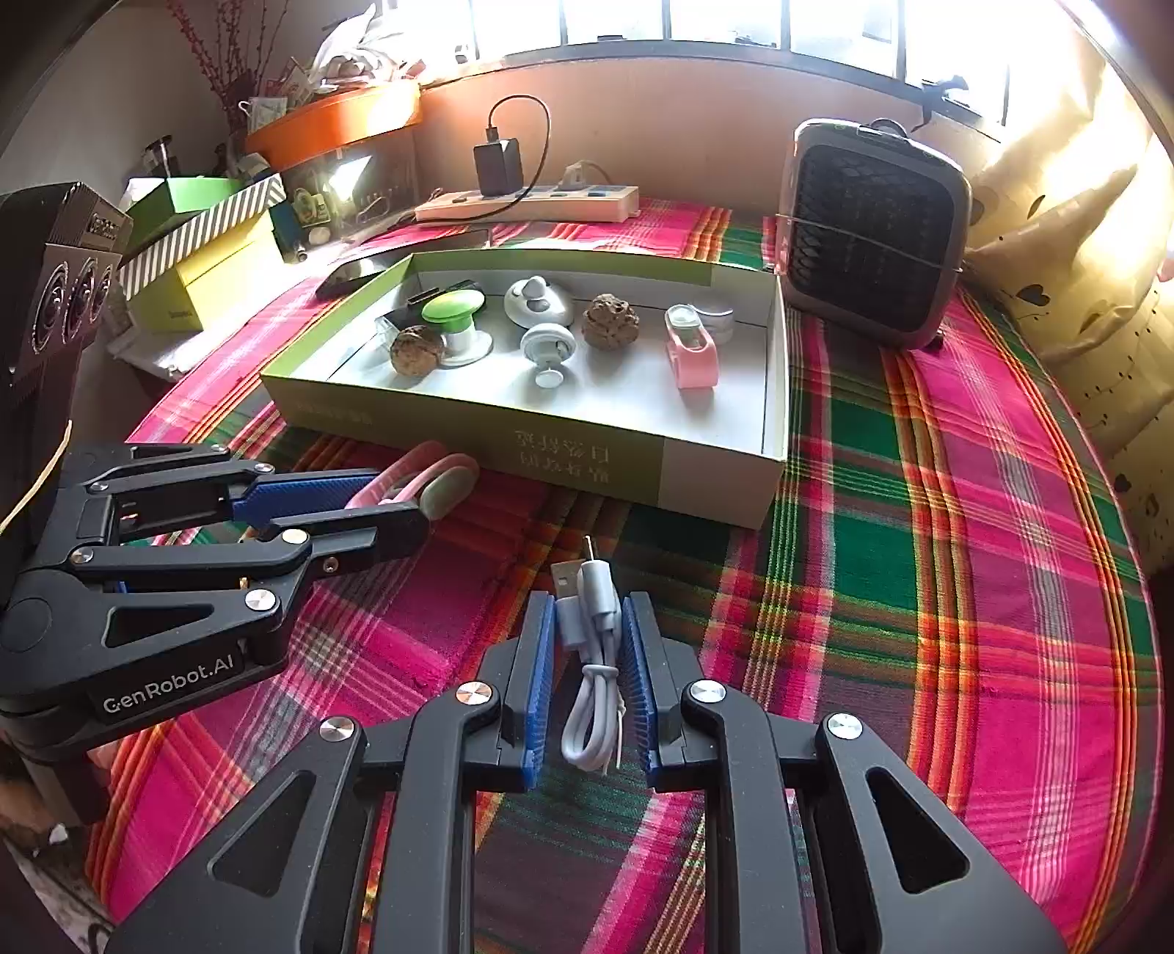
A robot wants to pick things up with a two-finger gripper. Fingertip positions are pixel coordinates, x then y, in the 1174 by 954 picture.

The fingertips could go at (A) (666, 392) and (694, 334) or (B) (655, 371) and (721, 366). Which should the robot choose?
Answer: B

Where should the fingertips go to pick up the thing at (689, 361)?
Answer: [[646, 363], [724, 360]]

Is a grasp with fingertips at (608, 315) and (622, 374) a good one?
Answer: Yes

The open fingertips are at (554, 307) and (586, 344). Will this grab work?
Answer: No

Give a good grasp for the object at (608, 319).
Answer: [[564, 364], [641, 318]]

